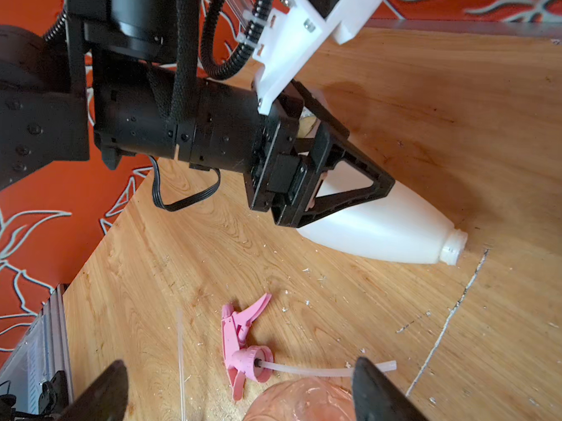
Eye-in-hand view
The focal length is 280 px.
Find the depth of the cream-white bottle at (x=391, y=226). approx. 0.210 metres
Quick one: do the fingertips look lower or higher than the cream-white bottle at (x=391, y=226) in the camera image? lower
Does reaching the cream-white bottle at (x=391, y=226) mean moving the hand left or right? right
